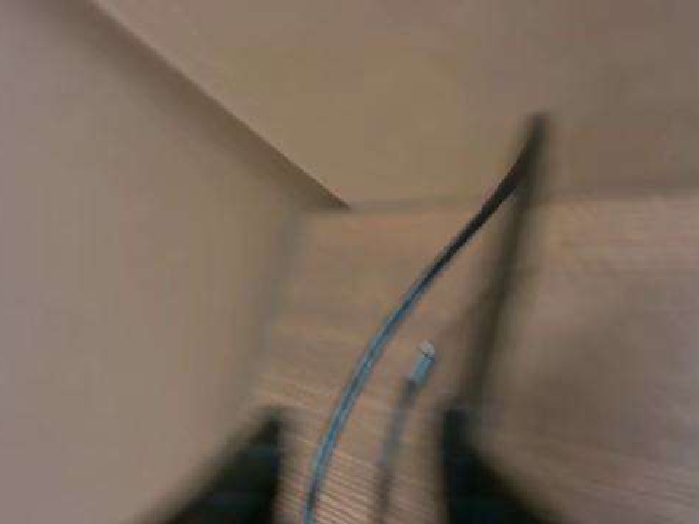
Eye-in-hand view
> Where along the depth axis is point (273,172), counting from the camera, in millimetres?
451 millimetres
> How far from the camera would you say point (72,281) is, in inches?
13.3 inches
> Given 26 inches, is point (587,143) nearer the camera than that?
yes
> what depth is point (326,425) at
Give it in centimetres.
36.4 centimetres
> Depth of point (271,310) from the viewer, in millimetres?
455 millimetres
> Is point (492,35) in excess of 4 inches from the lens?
yes
